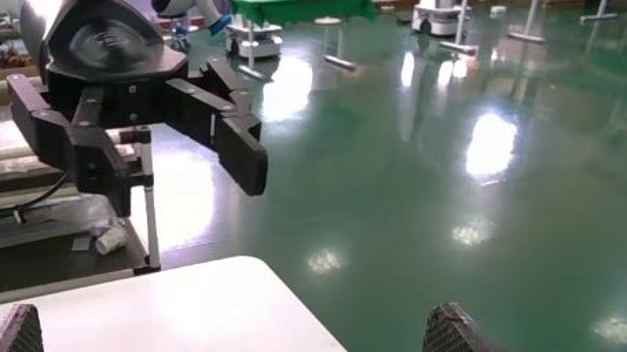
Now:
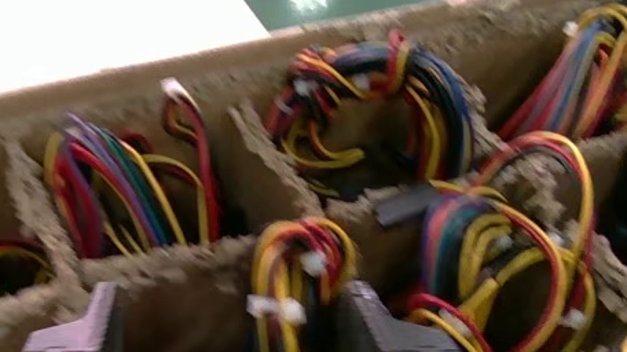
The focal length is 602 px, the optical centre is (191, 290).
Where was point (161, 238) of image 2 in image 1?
out of view
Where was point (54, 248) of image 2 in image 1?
out of view
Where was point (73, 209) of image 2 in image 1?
out of view
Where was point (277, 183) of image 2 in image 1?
out of view
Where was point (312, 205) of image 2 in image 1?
out of view
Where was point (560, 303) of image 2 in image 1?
out of view
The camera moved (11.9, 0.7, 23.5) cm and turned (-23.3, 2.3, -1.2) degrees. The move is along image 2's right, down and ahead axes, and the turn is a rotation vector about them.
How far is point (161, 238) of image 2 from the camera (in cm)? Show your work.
Match in image 1: out of view, so can't triangulate
Estimated depth ≈ 22.2 cm
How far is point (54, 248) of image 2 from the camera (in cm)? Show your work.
Match in image 1: out of view, so can't triangulate
Estimated depth ≈ 20.2 cm
